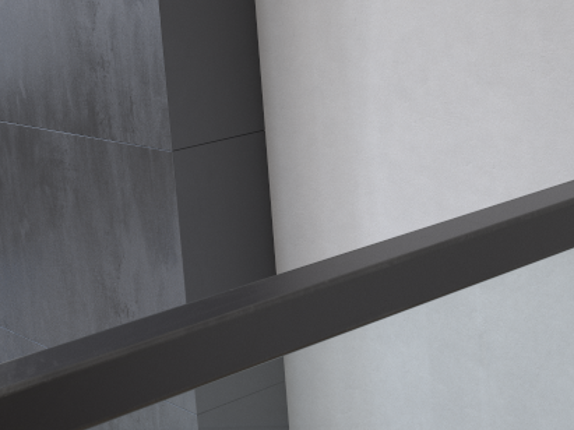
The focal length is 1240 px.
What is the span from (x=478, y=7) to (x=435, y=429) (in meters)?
1.75

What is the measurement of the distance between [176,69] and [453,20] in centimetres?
76

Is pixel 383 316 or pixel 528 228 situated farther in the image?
pixel 528 228

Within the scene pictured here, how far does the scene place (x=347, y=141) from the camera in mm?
3192

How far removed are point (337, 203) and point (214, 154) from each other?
1.17ft

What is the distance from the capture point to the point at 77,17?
3.45 meters

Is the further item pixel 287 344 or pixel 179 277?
pixel 179 277

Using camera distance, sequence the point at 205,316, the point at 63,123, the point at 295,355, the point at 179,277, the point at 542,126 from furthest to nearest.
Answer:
the point at 63,123 → the point at 179,277 → the point at 542,126 → the point at 295,355 → the point at 205,316

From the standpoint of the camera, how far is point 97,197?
11.7 ft

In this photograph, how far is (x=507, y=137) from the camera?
2.79 m

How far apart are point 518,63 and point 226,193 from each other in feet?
3.18

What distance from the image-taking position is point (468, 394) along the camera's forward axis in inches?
47.3

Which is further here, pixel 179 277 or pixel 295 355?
pixel 179 277

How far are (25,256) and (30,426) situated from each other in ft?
10.5

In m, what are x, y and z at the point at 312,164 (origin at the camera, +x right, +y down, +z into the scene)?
(0.07, -0.14, 3.31)

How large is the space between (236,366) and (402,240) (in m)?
0.23

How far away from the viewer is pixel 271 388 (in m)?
1.03

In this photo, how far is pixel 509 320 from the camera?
4.03ft

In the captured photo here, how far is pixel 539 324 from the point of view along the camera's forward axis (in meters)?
1.26

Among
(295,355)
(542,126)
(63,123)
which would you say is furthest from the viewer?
(63,123)

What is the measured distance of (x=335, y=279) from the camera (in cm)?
103

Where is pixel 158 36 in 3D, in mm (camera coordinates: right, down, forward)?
(-332, -460, 3169)

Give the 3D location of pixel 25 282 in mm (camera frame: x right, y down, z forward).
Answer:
(-853, 222, 4026)
